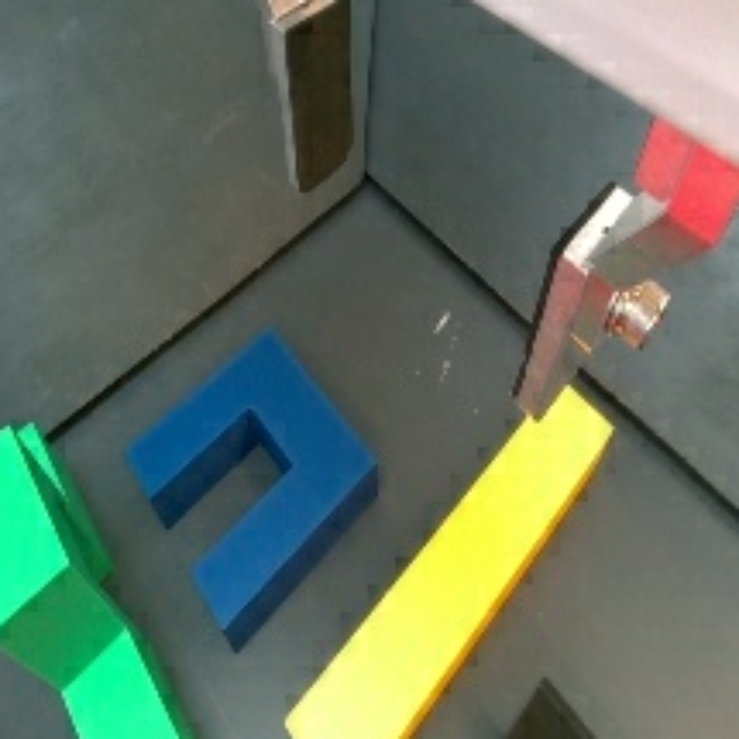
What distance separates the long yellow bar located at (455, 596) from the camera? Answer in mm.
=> 251mm
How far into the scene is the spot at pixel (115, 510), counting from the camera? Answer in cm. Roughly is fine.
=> 31cm
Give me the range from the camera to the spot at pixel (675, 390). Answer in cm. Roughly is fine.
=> 32cm
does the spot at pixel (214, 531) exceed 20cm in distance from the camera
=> Yes
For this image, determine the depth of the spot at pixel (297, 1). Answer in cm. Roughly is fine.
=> 14cm
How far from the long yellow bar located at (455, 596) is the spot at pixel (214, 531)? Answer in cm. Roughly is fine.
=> 14cm
